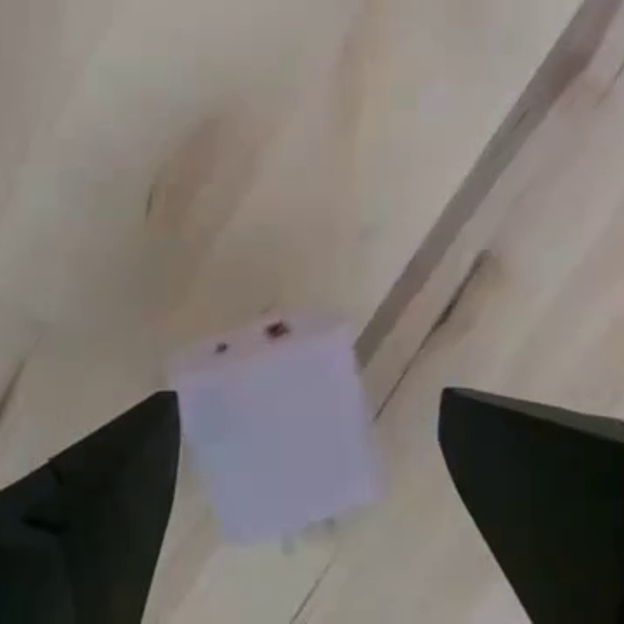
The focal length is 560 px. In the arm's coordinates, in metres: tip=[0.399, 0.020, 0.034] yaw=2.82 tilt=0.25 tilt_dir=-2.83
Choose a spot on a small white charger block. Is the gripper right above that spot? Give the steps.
Small white charger block: at (269, 425)
Going straight down, the gripper lands at: (294, 393)
Offset right in the picture ≈ -0.006 m
Offset up in the picture ≈ -0.007 m
Picture right, in the arm's axes = (cos(yaw), sin(yaw)) = (cos(2.82), sin(2.82)) = (-0.949, 0.316)
Picture up, in the arm's axes = (-sin(yaw), cos(yaw)) = (-0.316, -0.949)
Move = offset right × picture right + offset up × picture up = -0.006 × (-0.949, 0.316) + (-0.007) × (-0.316, -0.949) = (0.008, 0.005) m
Target = tip + move = (0.399, 0.020) + (0.008, 0.005) = (0.407, 0.025) m
Length of the move = √(0.008² + 0.005²) = 0.009 m
Lined up (within 0.02 m)? 0.009 < 0.02, so yes
